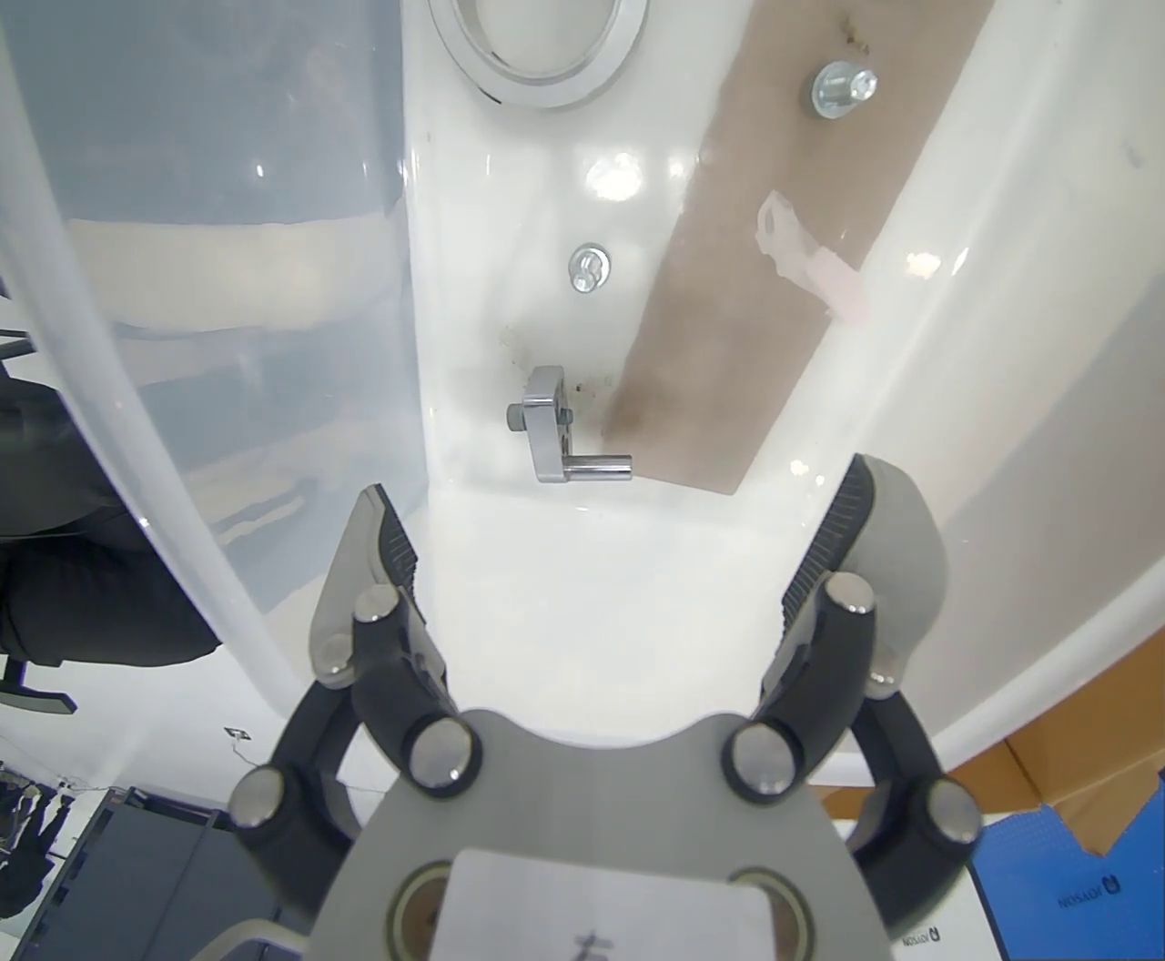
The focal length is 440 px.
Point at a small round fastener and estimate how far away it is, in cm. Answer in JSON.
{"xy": [591, 267], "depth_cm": 13.5}
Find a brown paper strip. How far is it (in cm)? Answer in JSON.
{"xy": [728, 328], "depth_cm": 14.7}
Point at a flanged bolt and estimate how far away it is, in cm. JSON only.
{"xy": [843, 88], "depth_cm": 9.9}
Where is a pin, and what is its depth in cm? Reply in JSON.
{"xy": [557, 440], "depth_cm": 14.9}
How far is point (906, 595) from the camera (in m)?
0.080
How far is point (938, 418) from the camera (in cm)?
16.7
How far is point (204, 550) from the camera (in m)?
0.078
